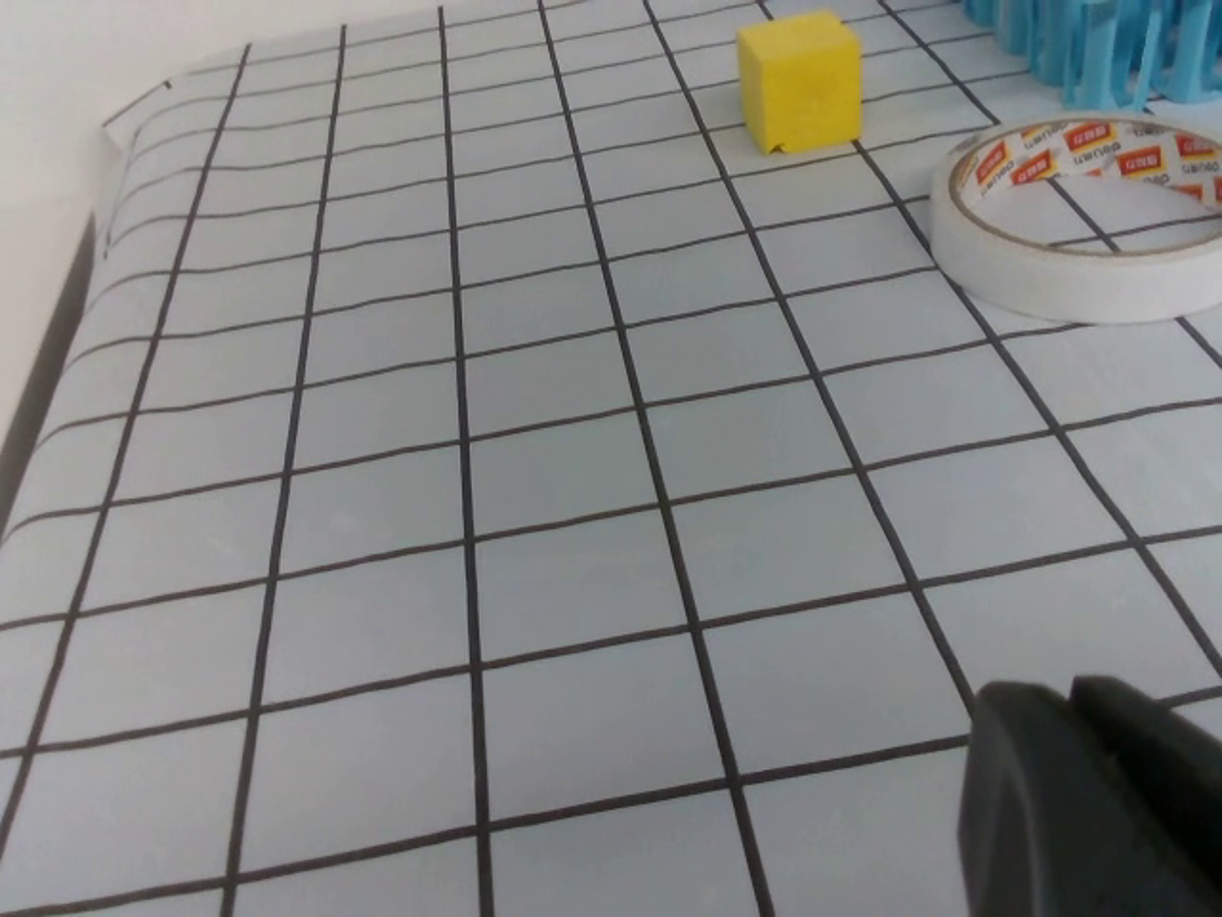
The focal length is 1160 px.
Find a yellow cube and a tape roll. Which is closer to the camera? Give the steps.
Yellow cube: pixel (800, 79), depth ≈ 41.8 cm
Tape roll: pixel (1032, 277), depth ≈ 32.9 cm
Comparison: 32.9 < 41.8
Closer: tape roll
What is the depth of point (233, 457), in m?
0.333
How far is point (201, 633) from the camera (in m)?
0.280
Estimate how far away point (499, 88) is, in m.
0.526
